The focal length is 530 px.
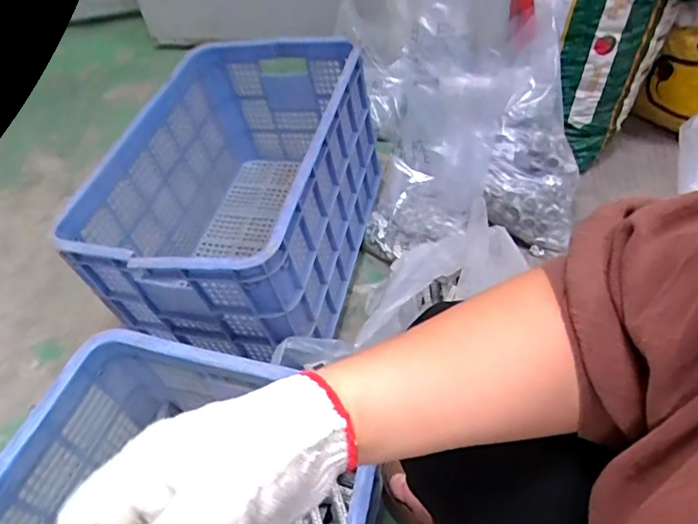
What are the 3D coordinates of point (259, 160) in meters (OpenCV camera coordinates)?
(-0.189, -0.216, 1.117)

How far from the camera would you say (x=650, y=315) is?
24.1 centimetres

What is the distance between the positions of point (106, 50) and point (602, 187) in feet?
4.402

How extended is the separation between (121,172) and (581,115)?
0.839 m

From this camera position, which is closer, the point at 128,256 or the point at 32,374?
the point at 128,256

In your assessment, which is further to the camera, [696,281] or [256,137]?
[256,137]

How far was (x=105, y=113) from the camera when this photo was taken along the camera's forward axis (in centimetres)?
134.1

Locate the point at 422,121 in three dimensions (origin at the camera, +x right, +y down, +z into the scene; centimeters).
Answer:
(13.4, -25.8, 96.0)

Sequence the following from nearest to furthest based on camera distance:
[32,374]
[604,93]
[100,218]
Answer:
[100,218]
[32,374]
[604,93]

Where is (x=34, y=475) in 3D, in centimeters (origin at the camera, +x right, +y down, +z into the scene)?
(-32.8, 22.3, 54.8)

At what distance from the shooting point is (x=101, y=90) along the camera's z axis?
1386 millimetres

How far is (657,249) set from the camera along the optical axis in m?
0.273

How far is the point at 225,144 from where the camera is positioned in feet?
3.450

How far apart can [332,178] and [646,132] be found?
0.721m

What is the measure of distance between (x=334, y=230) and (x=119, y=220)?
33.7cm

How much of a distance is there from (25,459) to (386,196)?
0.674 metres

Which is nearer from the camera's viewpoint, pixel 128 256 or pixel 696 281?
pixel 696 281

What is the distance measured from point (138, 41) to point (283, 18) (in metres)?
0.401

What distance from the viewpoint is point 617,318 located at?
0.267m

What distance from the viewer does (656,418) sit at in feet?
0.790

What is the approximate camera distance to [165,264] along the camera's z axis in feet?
2.062

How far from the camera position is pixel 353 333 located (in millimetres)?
886

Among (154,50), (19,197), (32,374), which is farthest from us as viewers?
(154,50)
